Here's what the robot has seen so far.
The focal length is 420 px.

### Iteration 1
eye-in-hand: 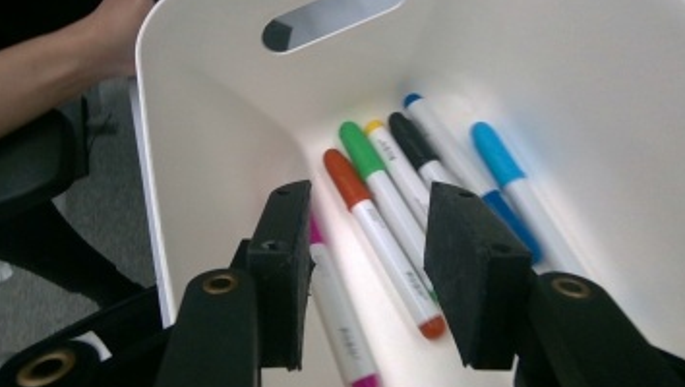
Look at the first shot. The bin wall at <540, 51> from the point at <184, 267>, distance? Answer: 198 mm.
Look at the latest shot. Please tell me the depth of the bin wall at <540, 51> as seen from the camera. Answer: 216 mm.

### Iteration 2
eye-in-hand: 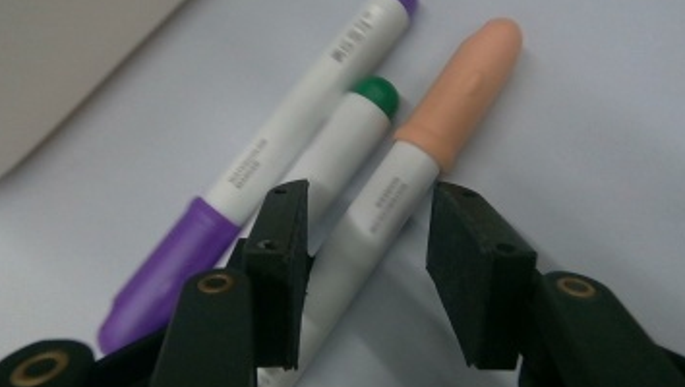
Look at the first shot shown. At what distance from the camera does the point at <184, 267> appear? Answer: 136 mm.
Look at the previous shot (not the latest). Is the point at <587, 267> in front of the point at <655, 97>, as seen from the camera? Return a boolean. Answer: False
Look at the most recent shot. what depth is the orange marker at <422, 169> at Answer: 111 mm.
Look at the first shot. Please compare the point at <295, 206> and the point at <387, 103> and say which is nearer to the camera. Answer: The point at <295, 206>.
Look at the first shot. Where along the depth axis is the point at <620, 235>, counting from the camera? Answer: 217 mm.
